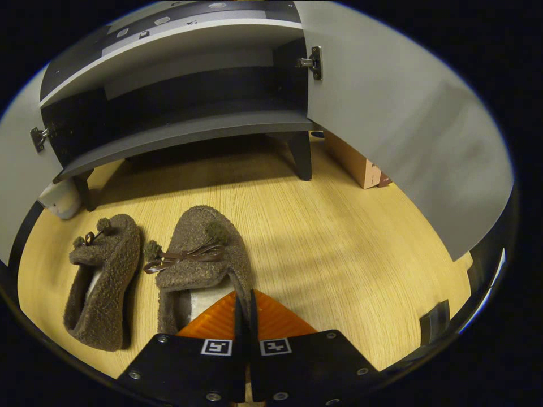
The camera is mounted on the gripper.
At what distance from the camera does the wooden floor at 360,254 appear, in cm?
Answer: 22.9
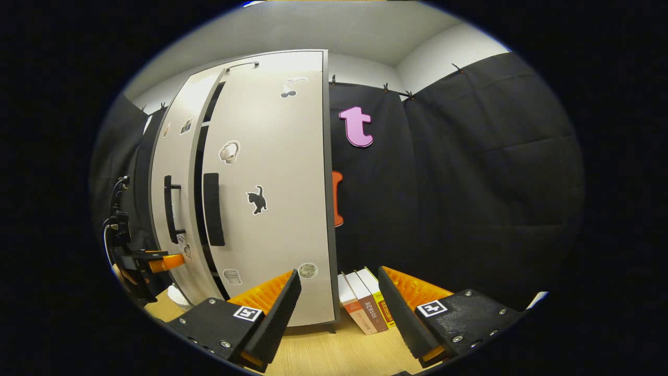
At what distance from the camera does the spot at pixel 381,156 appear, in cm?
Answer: 95.4
